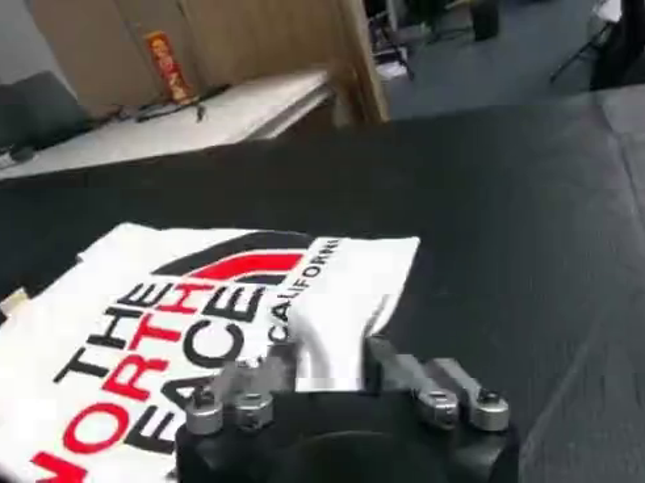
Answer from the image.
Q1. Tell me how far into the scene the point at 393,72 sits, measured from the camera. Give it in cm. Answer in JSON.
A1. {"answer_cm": 449}

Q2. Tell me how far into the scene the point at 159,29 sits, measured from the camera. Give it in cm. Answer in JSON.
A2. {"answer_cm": 155}

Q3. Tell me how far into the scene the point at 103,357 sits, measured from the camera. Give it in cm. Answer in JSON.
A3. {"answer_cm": 28}

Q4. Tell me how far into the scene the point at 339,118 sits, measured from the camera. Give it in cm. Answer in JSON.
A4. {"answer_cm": 122}

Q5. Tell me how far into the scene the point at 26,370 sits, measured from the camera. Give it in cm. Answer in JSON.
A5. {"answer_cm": 28}

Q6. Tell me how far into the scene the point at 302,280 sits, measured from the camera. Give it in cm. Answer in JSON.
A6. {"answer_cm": 30}

